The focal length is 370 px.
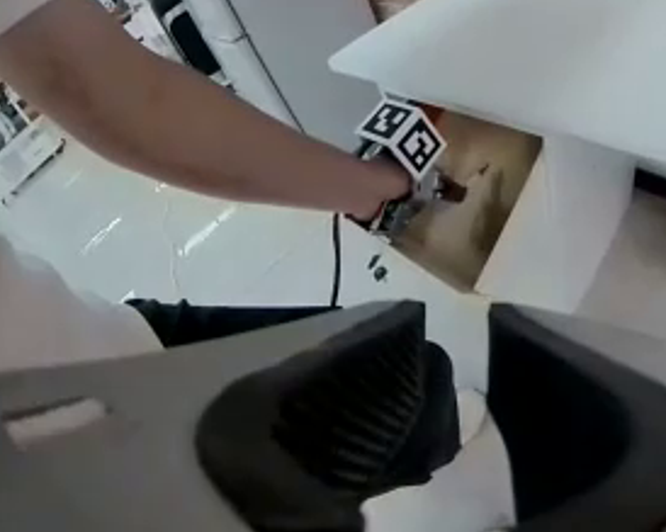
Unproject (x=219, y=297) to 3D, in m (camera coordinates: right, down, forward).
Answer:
(-0.429, 0.129, 1.522)

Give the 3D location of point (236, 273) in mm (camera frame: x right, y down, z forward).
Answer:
(-373, 36, 1548)

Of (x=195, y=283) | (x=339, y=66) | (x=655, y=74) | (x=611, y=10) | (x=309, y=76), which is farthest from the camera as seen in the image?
(x=195, y=283)

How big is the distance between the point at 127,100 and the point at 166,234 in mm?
1792

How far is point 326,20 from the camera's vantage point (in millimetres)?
1175

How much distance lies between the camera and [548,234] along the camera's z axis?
0.487 m

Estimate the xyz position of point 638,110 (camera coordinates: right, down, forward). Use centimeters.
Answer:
(26.7, -12.0, 23.0)

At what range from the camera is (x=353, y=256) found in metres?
1.300

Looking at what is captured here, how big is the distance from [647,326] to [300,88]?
1342mm

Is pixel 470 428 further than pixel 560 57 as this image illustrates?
Yes

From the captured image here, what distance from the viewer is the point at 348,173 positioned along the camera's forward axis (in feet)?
1.336

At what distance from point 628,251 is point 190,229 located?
180.7cm

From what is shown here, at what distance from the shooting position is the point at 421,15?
0.503 metres

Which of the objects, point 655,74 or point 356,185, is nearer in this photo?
point 655,74

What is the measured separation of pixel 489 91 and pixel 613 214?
66.4 centimetres

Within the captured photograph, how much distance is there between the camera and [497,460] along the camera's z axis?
803mm

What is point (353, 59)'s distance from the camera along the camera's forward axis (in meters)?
0.501

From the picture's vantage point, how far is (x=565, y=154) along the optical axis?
39.3 cm

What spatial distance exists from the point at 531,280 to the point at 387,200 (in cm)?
26.9

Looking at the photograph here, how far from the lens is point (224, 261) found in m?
1.617

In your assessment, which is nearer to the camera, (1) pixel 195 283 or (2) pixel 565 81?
(2) pixel 565 81

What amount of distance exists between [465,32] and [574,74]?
0.201 meters

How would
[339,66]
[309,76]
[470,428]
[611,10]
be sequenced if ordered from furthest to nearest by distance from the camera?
[309,76] → [470,428] → [339,66] → [611,10]
